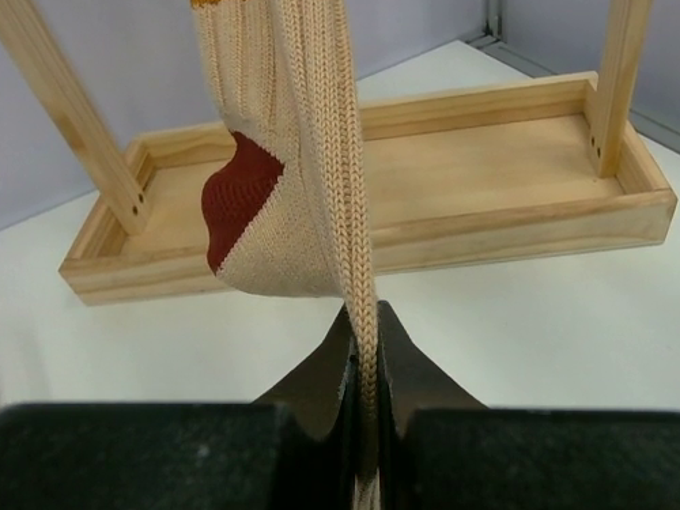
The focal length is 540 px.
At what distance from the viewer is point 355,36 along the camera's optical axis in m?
0.772

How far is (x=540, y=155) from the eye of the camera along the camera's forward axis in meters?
0.576

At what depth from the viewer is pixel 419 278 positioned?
495mm

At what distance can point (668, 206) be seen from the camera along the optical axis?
0.435 meters

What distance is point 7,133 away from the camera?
64.9 cm

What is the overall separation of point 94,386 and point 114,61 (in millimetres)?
392

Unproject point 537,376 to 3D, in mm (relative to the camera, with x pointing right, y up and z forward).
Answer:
(153, -93, 401)

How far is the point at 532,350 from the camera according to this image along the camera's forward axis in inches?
16.46

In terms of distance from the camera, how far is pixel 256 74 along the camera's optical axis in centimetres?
15.1

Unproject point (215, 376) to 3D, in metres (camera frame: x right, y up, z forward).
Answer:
(-0.105, -0.103, 0.462)

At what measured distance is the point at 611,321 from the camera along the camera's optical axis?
0.421 metres

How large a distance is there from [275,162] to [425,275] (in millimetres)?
358

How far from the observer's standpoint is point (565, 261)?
1.555 ft

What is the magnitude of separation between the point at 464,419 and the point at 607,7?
2.578ft

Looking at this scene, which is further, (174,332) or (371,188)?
(371,188)

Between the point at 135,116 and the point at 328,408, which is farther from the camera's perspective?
the point at 135,116

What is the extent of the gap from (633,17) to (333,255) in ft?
1.385

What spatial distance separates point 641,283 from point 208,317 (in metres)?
0.390

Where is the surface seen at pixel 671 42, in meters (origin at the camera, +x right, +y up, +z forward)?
(0.394, 0.253, 0.603)

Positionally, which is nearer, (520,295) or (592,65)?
(520,295)

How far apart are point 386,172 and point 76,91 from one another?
0.321 meters

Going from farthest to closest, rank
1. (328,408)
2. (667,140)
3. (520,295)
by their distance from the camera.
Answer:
(667,140)
(520,295)
(328,408)

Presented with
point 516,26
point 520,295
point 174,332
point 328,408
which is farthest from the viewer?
point 516,26
